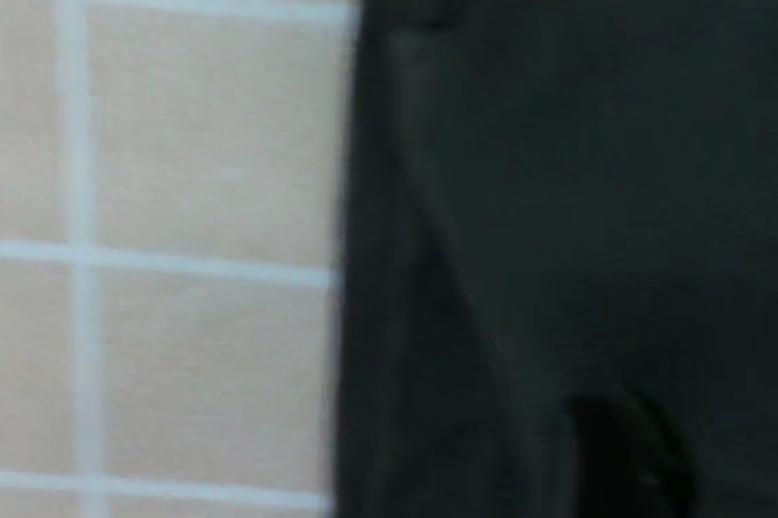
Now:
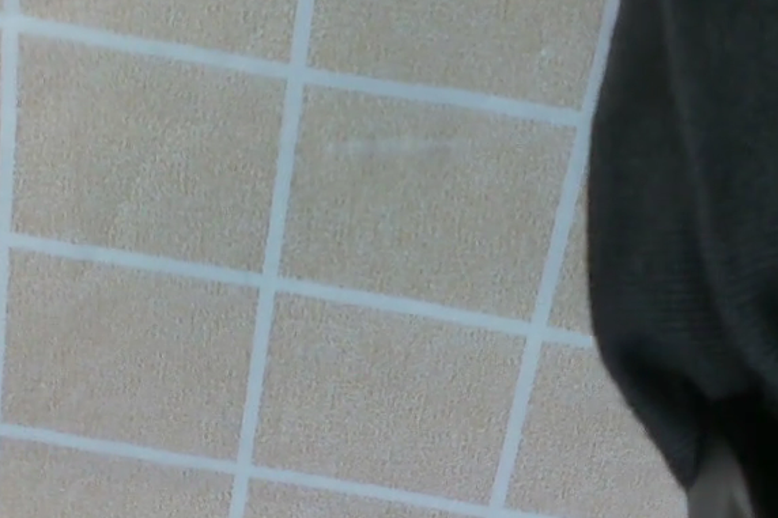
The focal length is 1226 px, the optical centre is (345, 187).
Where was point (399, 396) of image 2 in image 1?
out of view
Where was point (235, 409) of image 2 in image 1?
out of view
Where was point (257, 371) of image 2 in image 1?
out of view
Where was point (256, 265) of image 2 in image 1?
out of view
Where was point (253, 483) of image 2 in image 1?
out of view
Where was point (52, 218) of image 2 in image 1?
out of view
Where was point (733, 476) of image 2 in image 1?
on the gripper
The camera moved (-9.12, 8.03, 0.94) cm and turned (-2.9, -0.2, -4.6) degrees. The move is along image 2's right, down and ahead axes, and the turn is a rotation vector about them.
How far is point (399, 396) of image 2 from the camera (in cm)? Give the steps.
Same point in image 1: out of view, so can't triangulate
Depth by eye ≈ 22.5 cm
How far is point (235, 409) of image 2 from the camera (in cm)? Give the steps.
Same point in image 1: out of view, so can't triangulate
Depth by eye ≈ 22.8 cm
